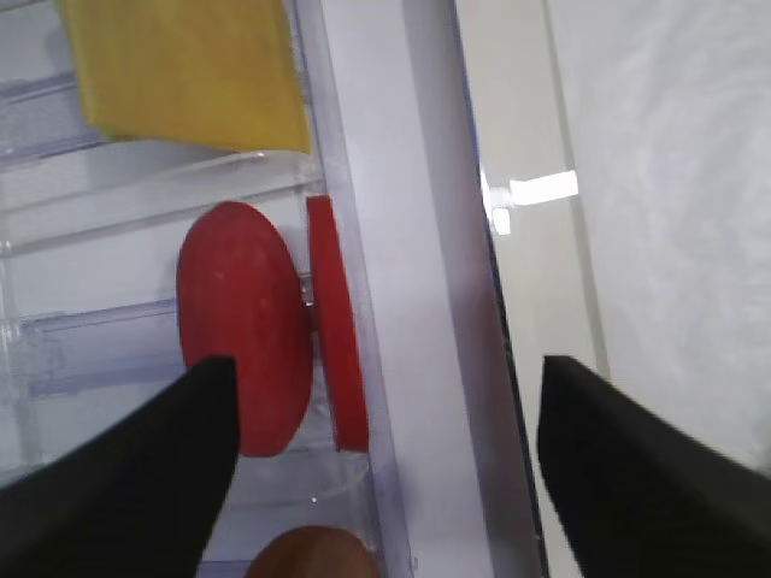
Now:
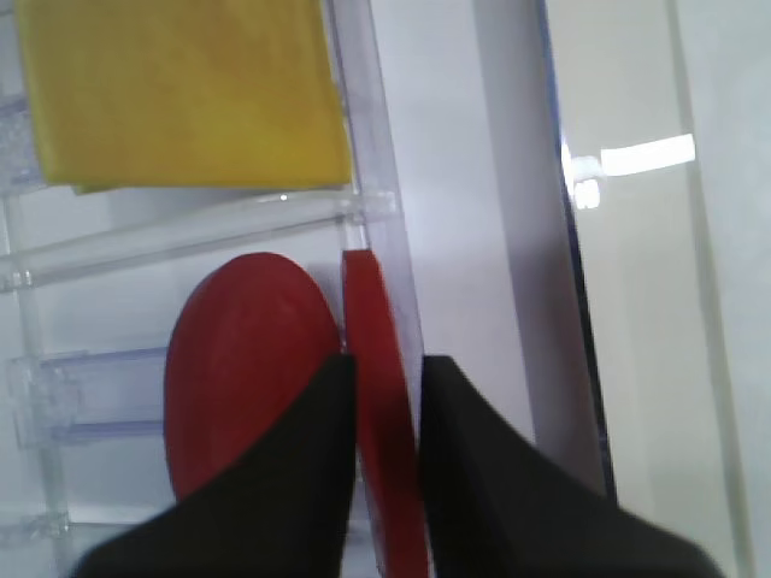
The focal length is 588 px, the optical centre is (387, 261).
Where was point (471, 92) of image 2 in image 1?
[406, 85]
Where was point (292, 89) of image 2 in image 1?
[264, 76]
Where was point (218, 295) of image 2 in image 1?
[211, 228]
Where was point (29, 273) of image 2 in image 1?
[9, 244]
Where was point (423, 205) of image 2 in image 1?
[369, 174]
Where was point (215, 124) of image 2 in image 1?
[206, 97]
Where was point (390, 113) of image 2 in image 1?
[342, 101]
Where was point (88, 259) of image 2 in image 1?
[69, 228]
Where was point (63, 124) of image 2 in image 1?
[98, 86]
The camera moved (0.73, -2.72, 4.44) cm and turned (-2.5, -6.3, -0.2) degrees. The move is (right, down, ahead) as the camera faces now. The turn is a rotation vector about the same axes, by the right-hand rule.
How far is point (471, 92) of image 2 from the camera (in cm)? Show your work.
Match in image 1: (406, 85)
Lens distortion: small
With the camera's turn undone = (406, 85) rotated by (2.5, 6.3, 0.2) degrees = (473, 55)
Parallax in y = 55 - 92 = -37 px
Pixels from centre = 55 - 261 = -206 px
Depth = (focal length * move down - pixels from centre * move ahead) / parallax = (588 * (-2.72) - (-206) * 4.44) / (-37) = (-1599.36 - (-914.64)) / (-37) = -684.72 / (-37) = 18.5 cm
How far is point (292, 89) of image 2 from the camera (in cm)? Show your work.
Match in image 1: (264, 76)
Lens distortion: small
With the camera's turn undone = (264, 76) rotated by (2.5, 6.3, 0.2) degrees = (330, 50)
Parallax in y = 50 - 89 = -39 px
Pixels from centre = 50 - 261 = -211 px
Depth = (focal length * move down - pixels from centre * move ahead) / parallax = (588 * (-2.72) - (-211) * 4.44) / (-39) = (-1599.36 - (-936.84)) / (-39) = -662.52 / (-39) = 17.0 cm
